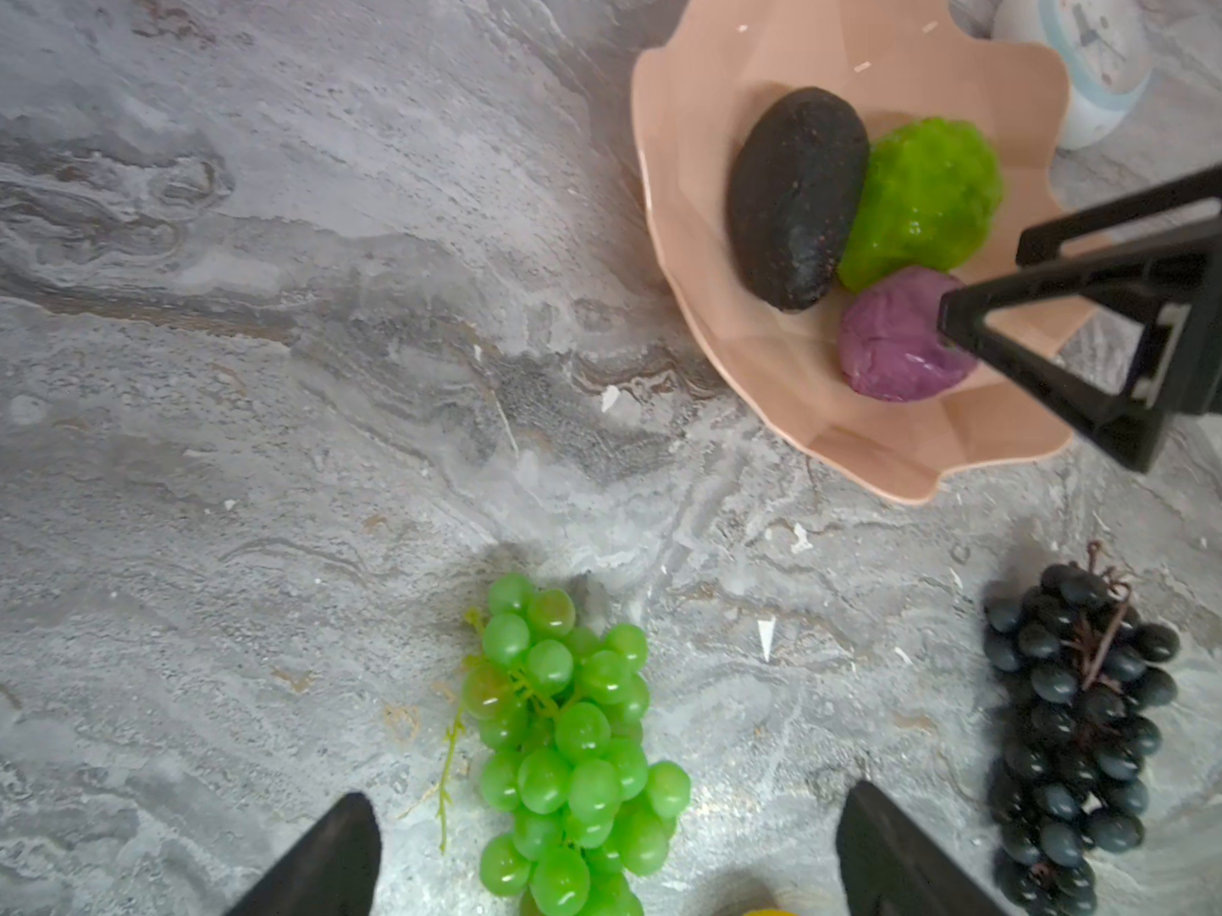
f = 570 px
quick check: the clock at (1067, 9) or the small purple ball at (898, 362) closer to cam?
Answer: The nearer one is the small purple ball.
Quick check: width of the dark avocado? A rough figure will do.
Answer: Maybe 58 mm.
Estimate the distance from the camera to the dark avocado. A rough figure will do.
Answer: The depth is 243 mm.
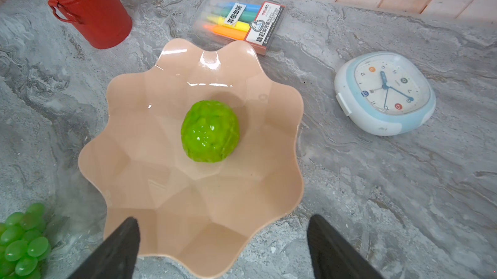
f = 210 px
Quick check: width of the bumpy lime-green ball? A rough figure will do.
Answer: Maybe 66 mm.
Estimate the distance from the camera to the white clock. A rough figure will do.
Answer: The depth is 251 mm.
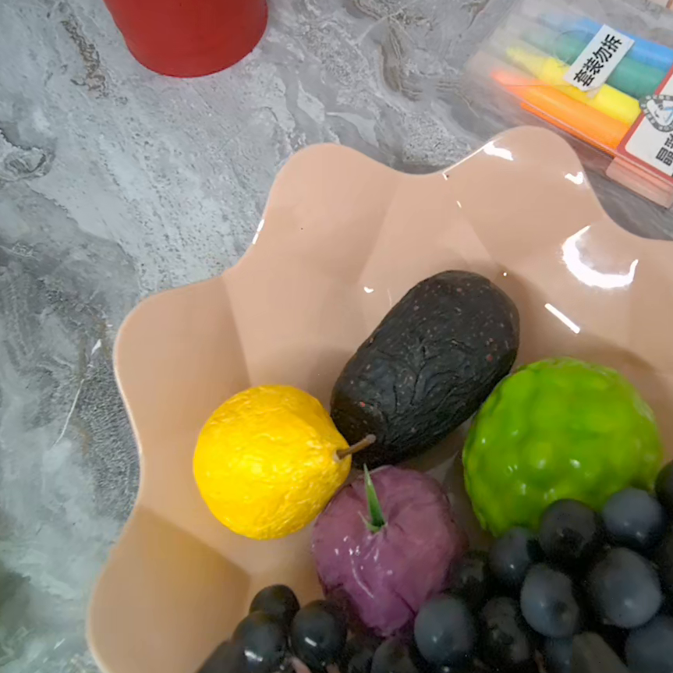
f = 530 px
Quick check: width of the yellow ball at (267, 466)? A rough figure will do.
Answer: Maybe 51 mm.
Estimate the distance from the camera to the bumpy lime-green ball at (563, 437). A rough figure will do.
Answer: The depth is 167 mm.
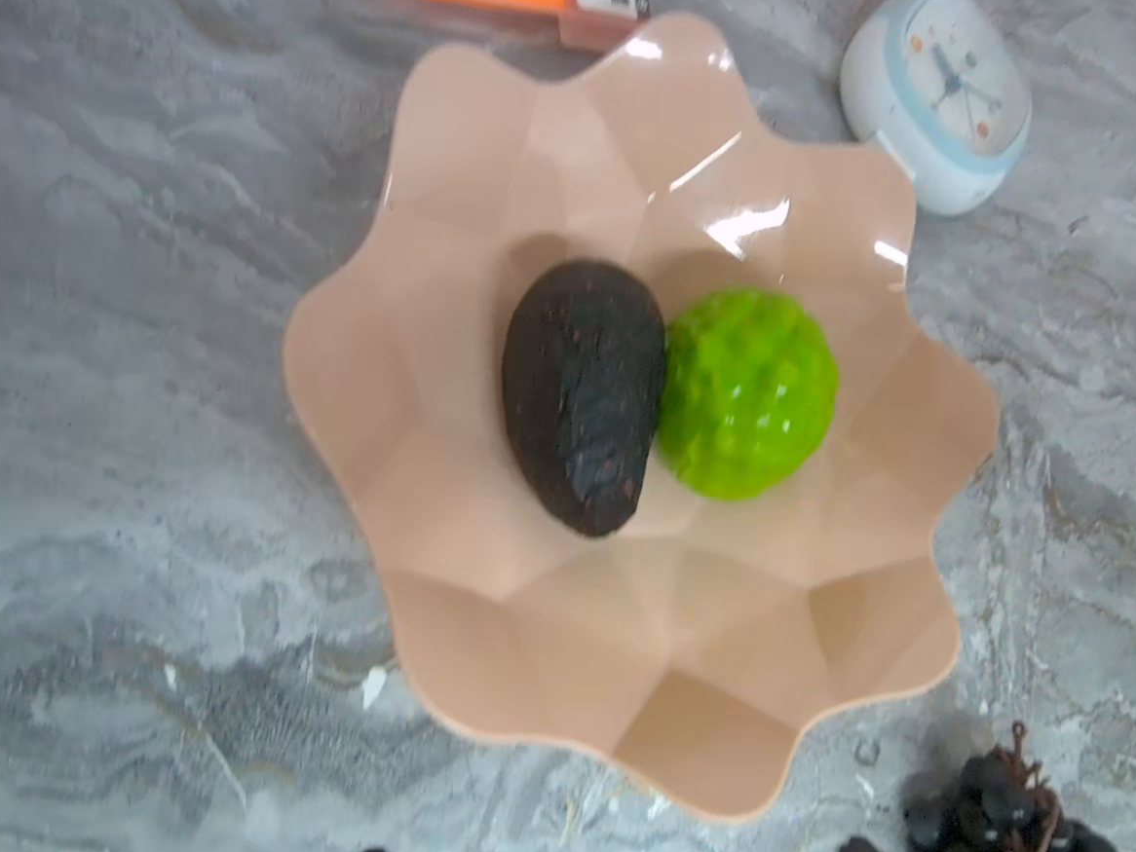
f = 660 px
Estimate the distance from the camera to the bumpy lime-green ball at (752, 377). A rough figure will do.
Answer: The depth is 219 mm.
